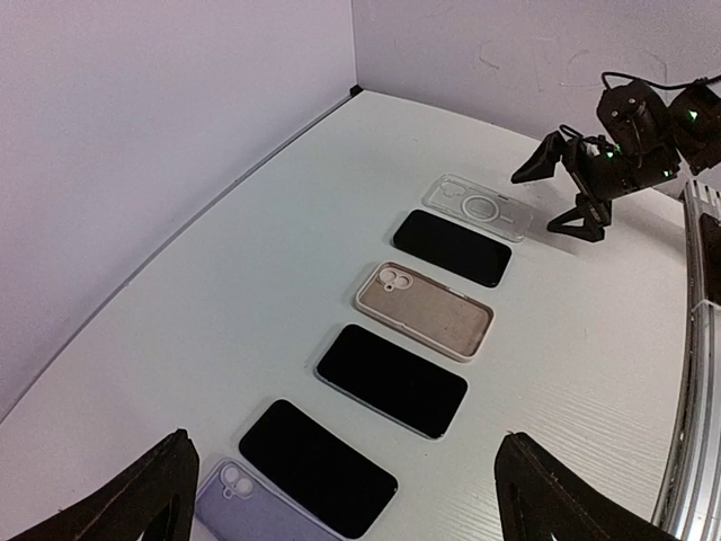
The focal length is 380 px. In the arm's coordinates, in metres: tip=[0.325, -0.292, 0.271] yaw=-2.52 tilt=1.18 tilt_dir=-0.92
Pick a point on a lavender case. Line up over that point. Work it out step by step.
Lavender case: pixel (242, 507)
Going straight down, the gripper lands at: (371, 521)
Gap right in the picture ≈ -0.118 m
Gap up in the picture ≈ 0.008 m
Picture right, in the arm's axes = (cos(yaw), sin(yaw)) = (cos(-2.52), sin(-2.52)) = (-0.813, -0.582)
Picture up, in the arm's axes = (-sin(yaw), cos(yaw)) = (0.582, -0.813)
Move = gap right * picture right + gap up * picture up = -0.118 * (-0.813, -0.582) + 0.008 * (0.582, -0.813) = (0.101, 0.062) m
Target = tip + move = (0.325, -0.292) + (0.101, 0.062) = (0.426, -0.230) m
Length of the move = sqrt(0.101^2 + 0.062^2) = 0.119 m
Already lined up (within 0.02 m)? 0.119 >= 0.02, so no
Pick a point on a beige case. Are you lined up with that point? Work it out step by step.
Beige case: pixel (425, 310)
Going straight down, the gripper lands at: (371, 521)
Gap right in the picture ≈ 0.066 m
Gap up in the picture ≈ 0.223 m
Picture right, in the arm's axes = (cos(yaw), sin(yaw)) = (cos(-2.52), sin(-2.52)) = (-0.813, -0.582)
Picture up, in the arm's axes = (-sin(yaw), cos(yaw)) = (0.582, -0.813)
Move = gap right * picture right + gap up * picture up = 0.066 * (-0.813, -0.582) + 0.223 * (0.582, -0.813) = (0.076, -0.220) m
Target = tip + move = (0.325, -0.292) + (0.076, -0.220) = (0.401, -0.512) m
Length of the move = sqrt(0.076^2 + (-0.220)^2) = 0.233 m
Lined up (within 0.02 m)? 0.233 >= 0.02, so no
